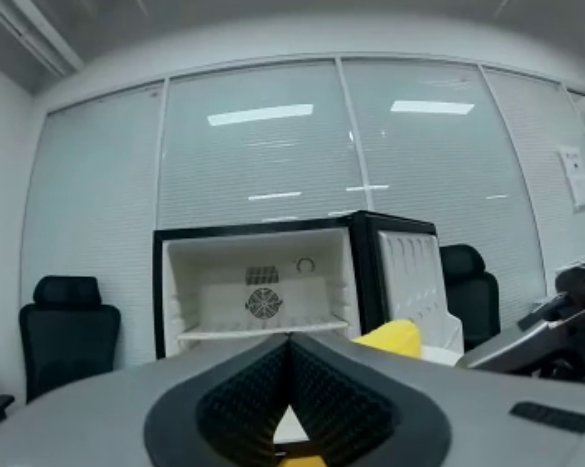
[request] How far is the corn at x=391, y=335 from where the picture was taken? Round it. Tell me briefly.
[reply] Roughly 8 inches.
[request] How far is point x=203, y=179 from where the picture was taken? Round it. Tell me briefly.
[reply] Roughly 47 inches.
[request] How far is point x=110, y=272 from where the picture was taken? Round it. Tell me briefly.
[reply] Roughly 44 inches.
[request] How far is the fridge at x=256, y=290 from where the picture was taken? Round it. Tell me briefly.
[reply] Roughly 25 inches.
